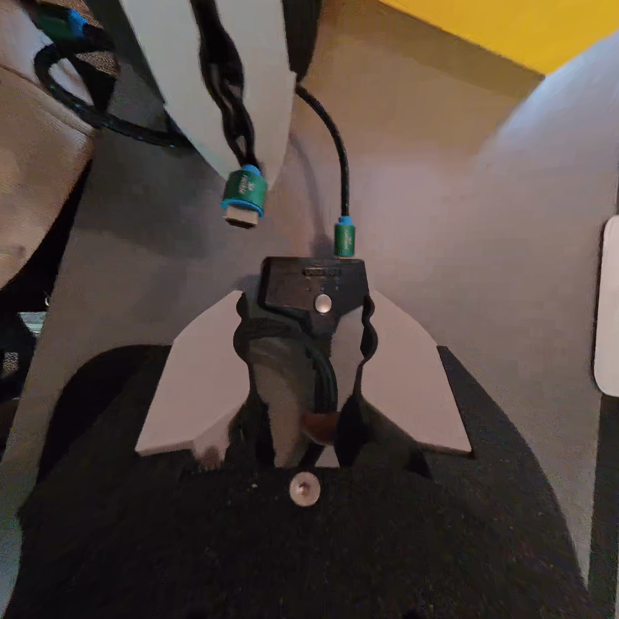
Query: How much further from the camera does the spot at pixel [467, 215] appear to be than the switch seen at [311, 284]?
Options: 8.1cm | 14.5cm | 4.5cm
Result: 8.1cm
Query: Which one's nearer, the held plug seen at [244, 194] or the seated plug seen at [345, 238]?
Options: the seated plug | the held plug
Result: the held plug
Query: From where this photo was taken, how far away is the spot at pixel [476, 385]?
Options: 7.8cm | 4.5cm
Result: 7.8cm
Query: Seen from the camera, which is farther off, the spot at pixel [173, 9] or the spot at pixel [95, 65]?
Options: the spot at pixel [173, 9] | the spot at pixel [95, 65]
Result: the spot at pixel [95, 65]
Query: Estimate depth: the spot at pixel [313, 355].
Options: 9.1cm | 19.9cm | 43.7cm
Result: 19.9cm
Query: For this image, determine the depth of the spot at pixel [224, 413].
Options: 6.8cm | 10.7cm | 16.8cm
Result: 6.8cm
Query: depth of the spot at pixel [236, 3]
Options: 10.5cm | 17.4cm
Result: 10.5cm
Query: If I drew a straight line from the seated plug seen at [345, 238] to the switch seen at [311, 284], how long would it be?
Options: 7.3cm | 3.5cm | 5.0cm
Result: 5.0cm
